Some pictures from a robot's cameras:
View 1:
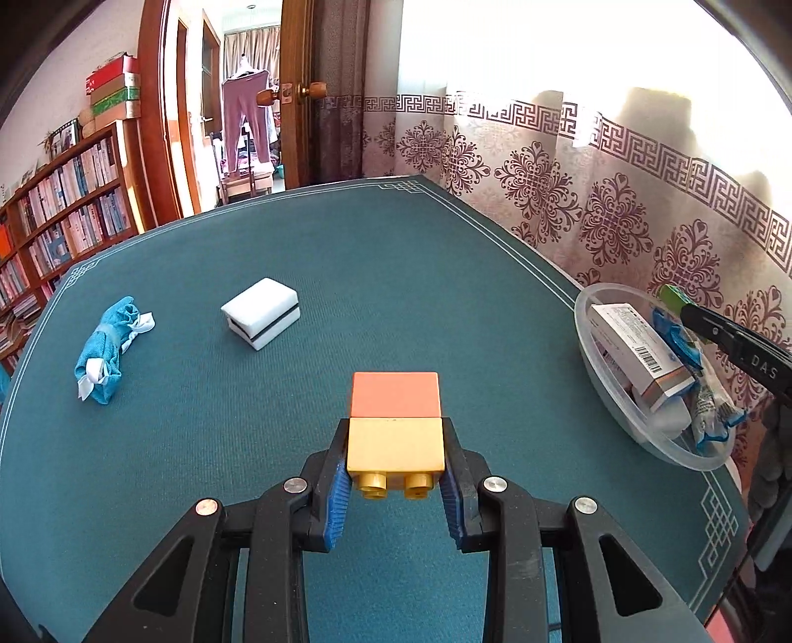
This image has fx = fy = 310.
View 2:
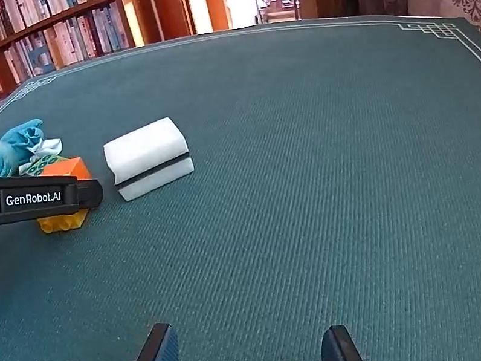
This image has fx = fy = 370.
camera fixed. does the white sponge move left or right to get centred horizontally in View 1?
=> right
